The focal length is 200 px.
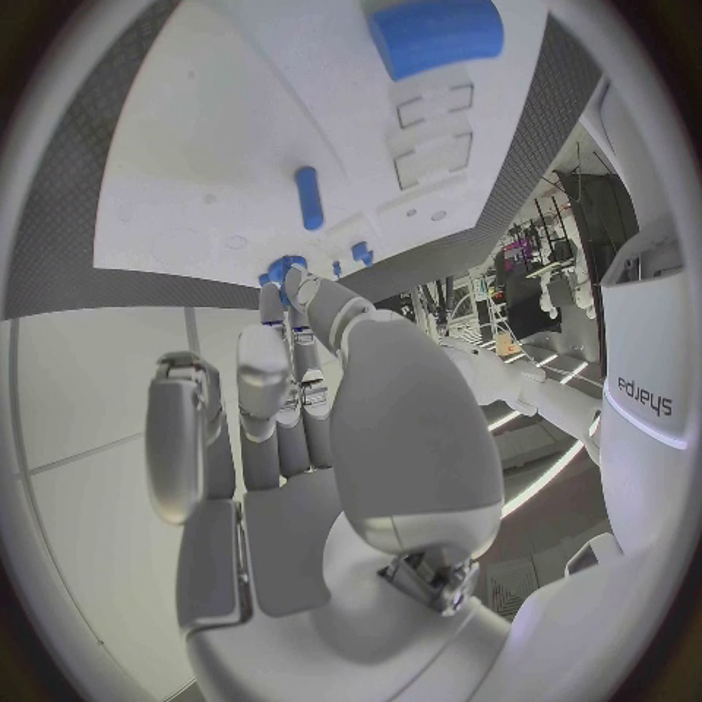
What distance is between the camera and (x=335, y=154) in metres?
0.13

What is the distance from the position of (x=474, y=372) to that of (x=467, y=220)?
0.25 m

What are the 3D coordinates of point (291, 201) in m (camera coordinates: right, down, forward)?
(-0.050, -0.113, 0.165)

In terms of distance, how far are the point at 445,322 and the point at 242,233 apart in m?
0.81

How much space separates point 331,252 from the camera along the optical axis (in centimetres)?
28.8

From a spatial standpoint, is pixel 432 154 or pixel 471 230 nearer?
pixel 432 154

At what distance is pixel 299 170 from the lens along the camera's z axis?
13.1 cm

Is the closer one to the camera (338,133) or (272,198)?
(338,133)

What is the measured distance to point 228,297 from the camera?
34.1 centimetres

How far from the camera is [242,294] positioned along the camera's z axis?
1.144 ft

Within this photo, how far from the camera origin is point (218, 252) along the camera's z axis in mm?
199

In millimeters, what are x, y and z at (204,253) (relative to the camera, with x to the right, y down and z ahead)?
(-166, -91, 190)

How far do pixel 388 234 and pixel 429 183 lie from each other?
0.10 metres

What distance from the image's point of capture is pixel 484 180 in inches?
6.75

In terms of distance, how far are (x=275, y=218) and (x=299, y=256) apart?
0.10 metres

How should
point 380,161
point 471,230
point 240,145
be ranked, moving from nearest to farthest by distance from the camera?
point 240,145 < point 380,161 < point 471,230

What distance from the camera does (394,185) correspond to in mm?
173

